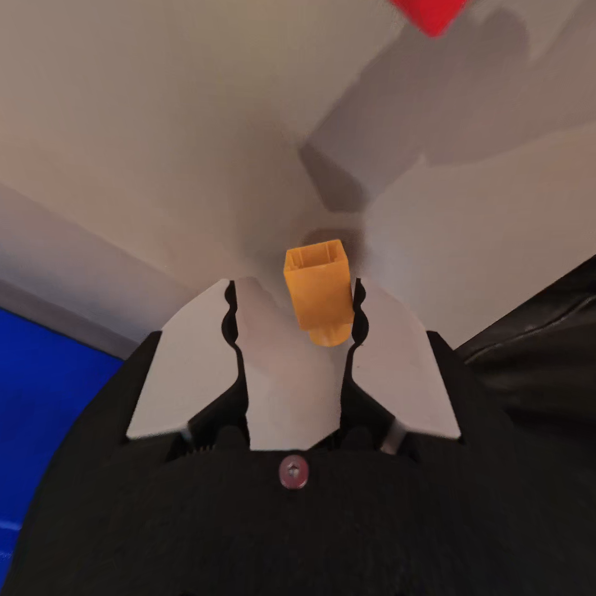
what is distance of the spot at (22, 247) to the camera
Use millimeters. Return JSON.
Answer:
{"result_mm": 150}
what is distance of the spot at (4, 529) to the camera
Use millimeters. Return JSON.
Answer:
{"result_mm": 221}
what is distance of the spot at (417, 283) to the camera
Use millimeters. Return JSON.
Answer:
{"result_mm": 157}
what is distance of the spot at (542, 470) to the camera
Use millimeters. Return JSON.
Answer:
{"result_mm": 202}
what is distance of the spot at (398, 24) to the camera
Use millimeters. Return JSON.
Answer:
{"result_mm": 98}
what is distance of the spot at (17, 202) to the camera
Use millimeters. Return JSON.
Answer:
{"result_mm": 137}
